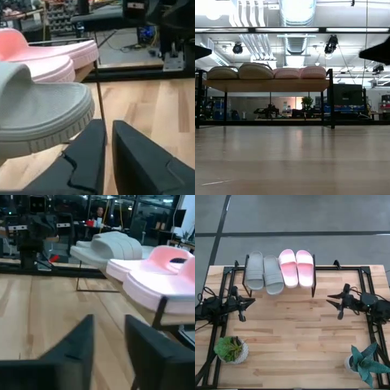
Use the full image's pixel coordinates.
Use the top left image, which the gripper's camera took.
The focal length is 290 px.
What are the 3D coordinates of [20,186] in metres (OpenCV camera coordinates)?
(-0.116, 0.133, 0.430)

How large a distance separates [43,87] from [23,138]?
0.266 feet

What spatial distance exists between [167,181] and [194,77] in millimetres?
747

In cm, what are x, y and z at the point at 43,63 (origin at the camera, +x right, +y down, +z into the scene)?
(-6.4, -4.0, 33.3)

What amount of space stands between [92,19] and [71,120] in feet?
3.490

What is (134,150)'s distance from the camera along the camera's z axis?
0.261ft

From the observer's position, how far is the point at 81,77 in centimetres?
38.9

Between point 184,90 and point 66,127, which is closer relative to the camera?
point 66,127

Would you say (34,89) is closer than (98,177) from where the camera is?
No

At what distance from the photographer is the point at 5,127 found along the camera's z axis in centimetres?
19.3

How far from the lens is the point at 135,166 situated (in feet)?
0.240

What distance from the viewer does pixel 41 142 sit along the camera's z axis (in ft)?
0.634

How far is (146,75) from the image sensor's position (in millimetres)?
809

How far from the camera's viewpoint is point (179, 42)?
78.9 cm

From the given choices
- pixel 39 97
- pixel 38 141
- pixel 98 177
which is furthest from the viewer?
pixel 39 97

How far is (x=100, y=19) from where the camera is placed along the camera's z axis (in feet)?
3.906

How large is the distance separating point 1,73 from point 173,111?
0.445m

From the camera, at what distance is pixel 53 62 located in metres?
0.329

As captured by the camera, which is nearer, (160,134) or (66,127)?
(66,127)

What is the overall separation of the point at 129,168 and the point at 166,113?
20.80 inches

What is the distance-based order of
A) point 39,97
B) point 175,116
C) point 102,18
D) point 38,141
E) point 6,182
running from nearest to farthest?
point 38,141 → point 39,97 → point 6,182 → point 175,116 → point 102,18

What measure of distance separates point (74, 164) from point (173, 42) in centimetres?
79.1

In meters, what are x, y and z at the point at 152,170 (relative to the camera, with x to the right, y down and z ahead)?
(0.013, 0.017, 0.068)
